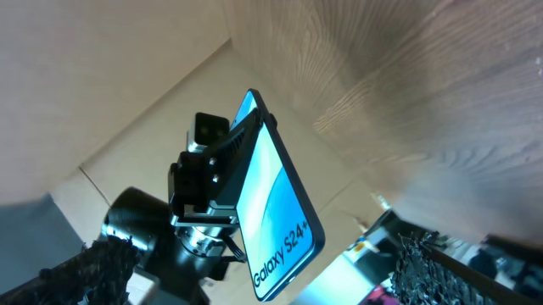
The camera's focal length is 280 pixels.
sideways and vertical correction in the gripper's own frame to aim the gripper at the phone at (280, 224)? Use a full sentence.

In the gripper's own frame, pointing the fingers straight at the phone at (280, 224) calls for a shift of 0.006 m to the right and 0.033 m down.

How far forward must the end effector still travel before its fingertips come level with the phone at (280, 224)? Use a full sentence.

Depth-wise, along the approach, the phone at (280, 224) lies in front of the fingers by 0.055 m.

